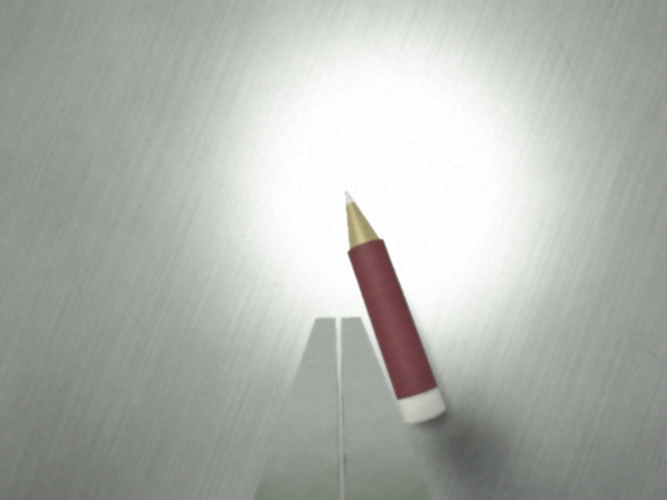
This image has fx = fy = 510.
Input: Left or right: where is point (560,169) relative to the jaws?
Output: right
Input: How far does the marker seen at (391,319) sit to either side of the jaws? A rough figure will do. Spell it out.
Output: right by twenty-two millimetres
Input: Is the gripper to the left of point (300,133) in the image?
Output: no
